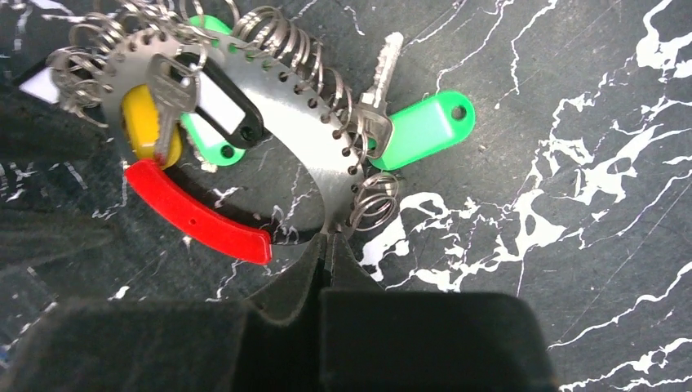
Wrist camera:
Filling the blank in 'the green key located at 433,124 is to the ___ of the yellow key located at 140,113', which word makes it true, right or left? right
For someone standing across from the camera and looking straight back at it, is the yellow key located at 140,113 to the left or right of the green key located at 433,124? right
